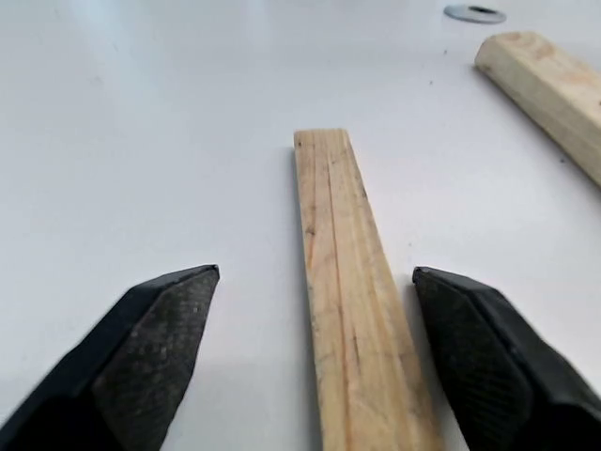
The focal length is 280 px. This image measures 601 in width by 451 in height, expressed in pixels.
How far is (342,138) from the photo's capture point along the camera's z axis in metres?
0.145

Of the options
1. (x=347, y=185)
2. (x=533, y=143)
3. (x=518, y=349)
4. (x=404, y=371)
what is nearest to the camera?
(x=518, y=349)

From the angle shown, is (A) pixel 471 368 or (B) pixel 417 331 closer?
(A) pixel 471 368

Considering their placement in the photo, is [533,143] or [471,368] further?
[533,143]

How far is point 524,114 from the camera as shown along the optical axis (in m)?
0.185

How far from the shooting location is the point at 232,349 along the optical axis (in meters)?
0.091

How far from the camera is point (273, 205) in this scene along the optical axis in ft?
0.435

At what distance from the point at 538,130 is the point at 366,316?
177 mm

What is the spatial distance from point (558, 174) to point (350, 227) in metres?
0.123

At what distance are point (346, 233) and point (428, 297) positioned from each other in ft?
0.120

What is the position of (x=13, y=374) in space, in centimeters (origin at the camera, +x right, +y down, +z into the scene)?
(-9.3, 4.0, 8.7)

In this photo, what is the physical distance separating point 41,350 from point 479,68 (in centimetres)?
30.5

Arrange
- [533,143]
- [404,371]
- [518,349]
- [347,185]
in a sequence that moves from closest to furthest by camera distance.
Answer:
1. [518,349]
2. [404,371]
3. [347,185]
4. [533,143]

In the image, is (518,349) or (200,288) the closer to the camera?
(518,349)

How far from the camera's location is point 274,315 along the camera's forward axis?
9.9 cm

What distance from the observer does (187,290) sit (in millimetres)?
77

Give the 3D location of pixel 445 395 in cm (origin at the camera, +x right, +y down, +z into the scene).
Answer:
(3.6, 3.9, 7.6)

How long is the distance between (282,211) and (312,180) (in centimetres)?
2.1

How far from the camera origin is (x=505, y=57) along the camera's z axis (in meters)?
0.191

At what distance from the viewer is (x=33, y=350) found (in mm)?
91

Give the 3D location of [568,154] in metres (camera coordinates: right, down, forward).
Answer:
(0.144, -0.052, 0.157)

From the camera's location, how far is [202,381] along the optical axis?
8.6 centimetres
